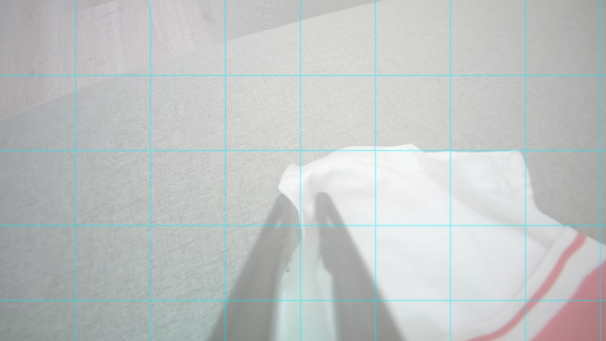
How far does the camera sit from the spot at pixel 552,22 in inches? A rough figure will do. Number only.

7

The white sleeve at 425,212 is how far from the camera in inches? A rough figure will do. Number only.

4

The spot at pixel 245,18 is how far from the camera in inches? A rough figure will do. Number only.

11

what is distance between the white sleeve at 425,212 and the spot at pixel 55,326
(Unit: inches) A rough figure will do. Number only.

7

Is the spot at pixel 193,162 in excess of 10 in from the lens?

no

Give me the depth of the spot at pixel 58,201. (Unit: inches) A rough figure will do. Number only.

5

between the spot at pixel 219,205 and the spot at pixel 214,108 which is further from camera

spot at pixel 214,108

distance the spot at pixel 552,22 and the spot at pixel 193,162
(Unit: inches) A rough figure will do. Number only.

12

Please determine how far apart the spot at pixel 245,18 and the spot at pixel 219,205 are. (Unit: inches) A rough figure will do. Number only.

11

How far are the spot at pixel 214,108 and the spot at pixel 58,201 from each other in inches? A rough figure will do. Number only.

4

